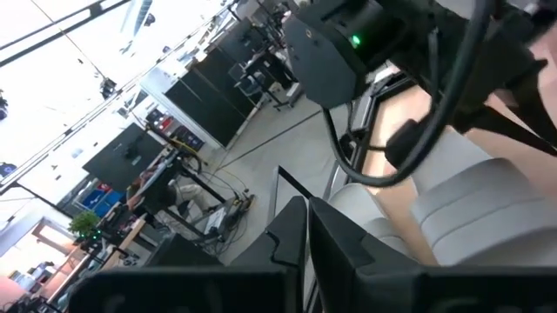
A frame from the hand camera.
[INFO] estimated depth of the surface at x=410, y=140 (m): 0.25
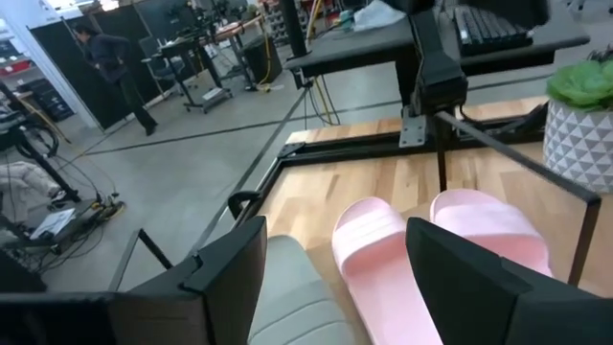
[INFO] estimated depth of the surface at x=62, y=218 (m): 2.62
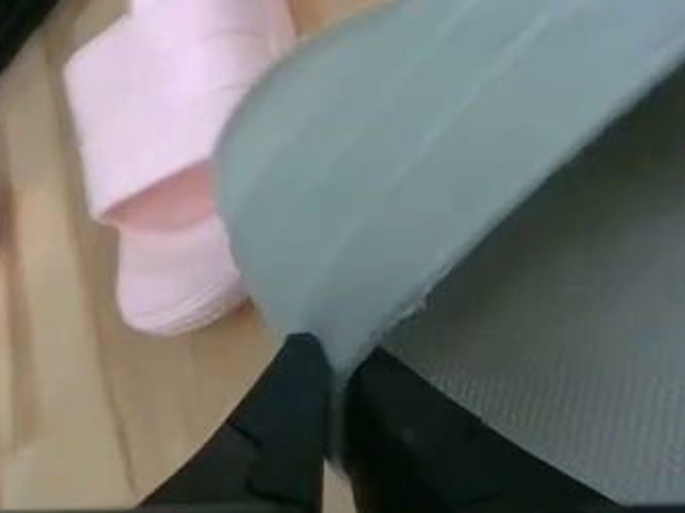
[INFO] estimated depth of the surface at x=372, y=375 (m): 0.09
